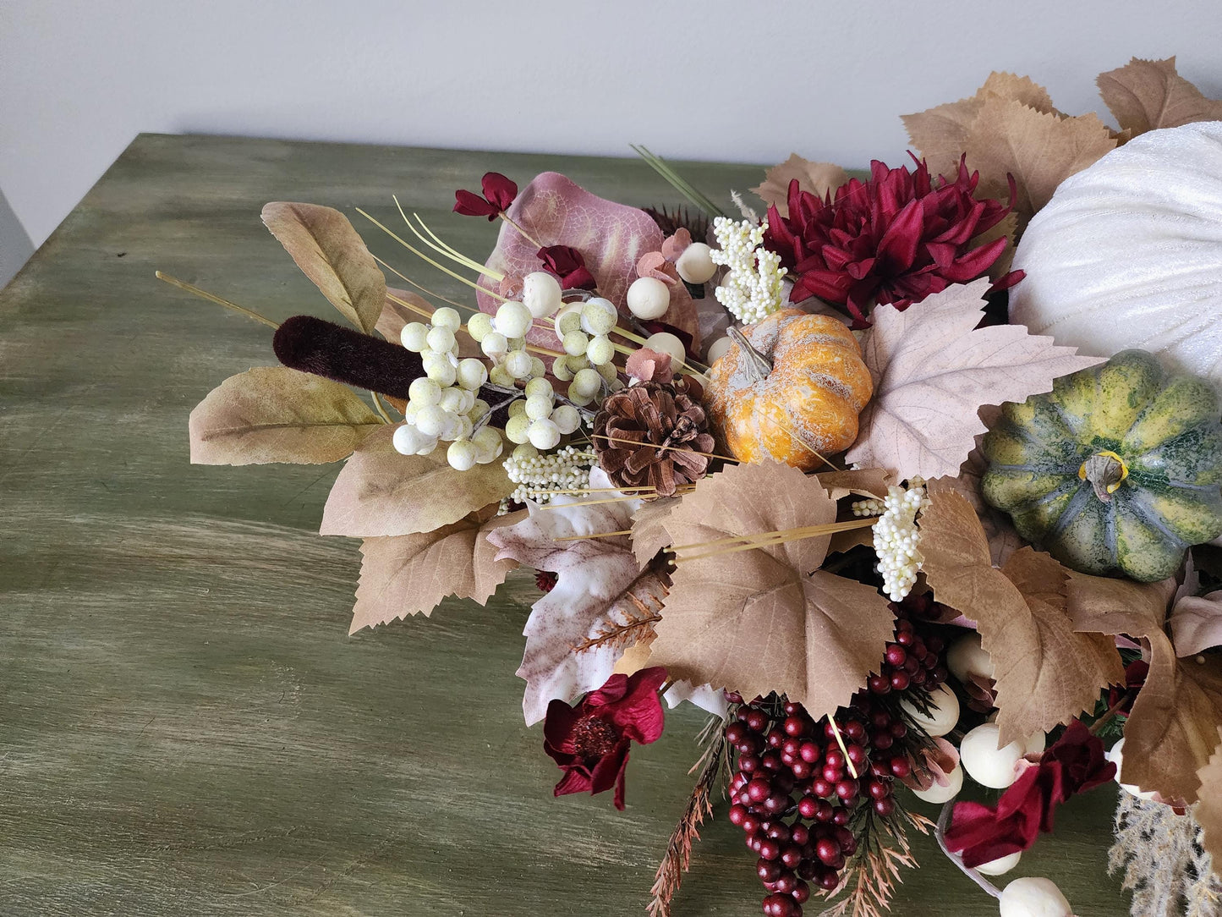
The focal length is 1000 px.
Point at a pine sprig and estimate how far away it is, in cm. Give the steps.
Position in the image: (623, 628)
Edges: (574, 652), (658, 612)
Size in pixels = √((658 - 574)² + (652 - 612)²) = 93 px
True size ≈ 4.1 cm
Distance = focal length · true size / size in pixels = 1000 · 4.1 / 93 = 44.1 cm
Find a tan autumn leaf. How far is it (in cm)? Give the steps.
Position in the image: (1015, 620)
Edges: (928, 485), (1078, 713)
Size in pixels = √((1078 - 928)² + (713 - 485)²) = 273 px
True size ≈ 10.7 cm
Distance = focal length · true size / size in pixels = 1000 · 10.7 / 273 = 39.2 cm
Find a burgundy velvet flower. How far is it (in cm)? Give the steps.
Position in the image: (886, 238)
Edges: (766, 247), (1004, 217)
Size in pixels = √((1004 - 766)² + (247 - 217)²) = 240 px
True size ≈ 10.8 cm
Distance = focal length · true size / size in pixels = 1000 · 10.8 / 240 = 45.0 cm
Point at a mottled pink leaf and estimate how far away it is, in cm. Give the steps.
Position in the image: (576, 595)
Edges: (537, 722), (595, 472)
Size in pixels = √((595 - 537)² + (722 - 472)²) = 257 px
True size ≈ 11.8 cm
Distance = focal length · true size / size in pixels = 1000 · 11.8 / 257 = 45.9 cm
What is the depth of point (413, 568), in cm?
47.3
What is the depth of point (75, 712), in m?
0.53
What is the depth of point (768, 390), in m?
0.43
